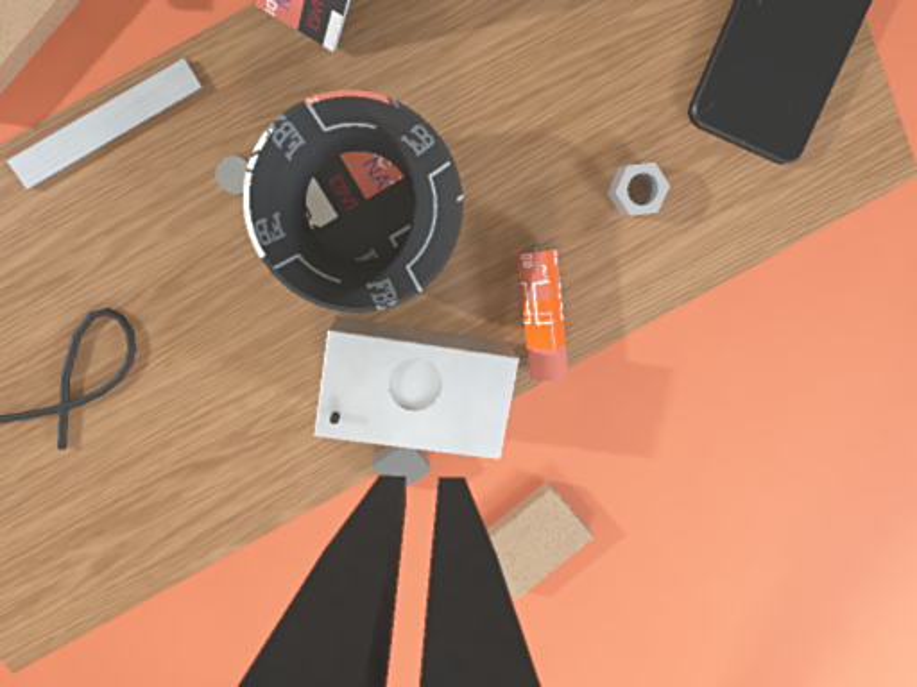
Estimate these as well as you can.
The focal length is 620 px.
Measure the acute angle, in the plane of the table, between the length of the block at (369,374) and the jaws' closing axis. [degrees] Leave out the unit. 9
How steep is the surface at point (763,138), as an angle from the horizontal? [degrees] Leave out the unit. 1
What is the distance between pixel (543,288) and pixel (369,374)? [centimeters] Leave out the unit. 10.0
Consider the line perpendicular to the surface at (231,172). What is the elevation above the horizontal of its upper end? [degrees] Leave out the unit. 90
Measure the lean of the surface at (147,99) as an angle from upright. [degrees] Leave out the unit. 90
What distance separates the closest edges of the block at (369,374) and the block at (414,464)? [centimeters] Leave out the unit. 0.7
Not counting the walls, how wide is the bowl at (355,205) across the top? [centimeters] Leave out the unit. 9.6
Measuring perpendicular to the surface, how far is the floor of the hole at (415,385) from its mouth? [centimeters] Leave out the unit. 0.3
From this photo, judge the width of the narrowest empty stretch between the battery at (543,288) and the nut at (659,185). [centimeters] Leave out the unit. 4.1
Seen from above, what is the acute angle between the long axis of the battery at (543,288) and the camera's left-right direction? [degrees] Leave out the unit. 83
